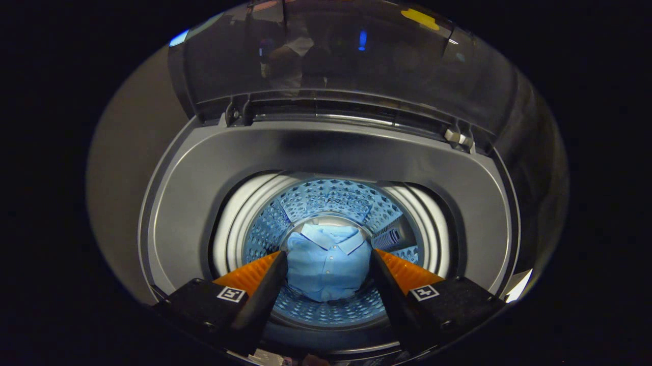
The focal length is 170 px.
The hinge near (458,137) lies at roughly 5 inches from the camera.
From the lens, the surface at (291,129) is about 5 inches away.
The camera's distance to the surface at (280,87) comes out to 5 inches.
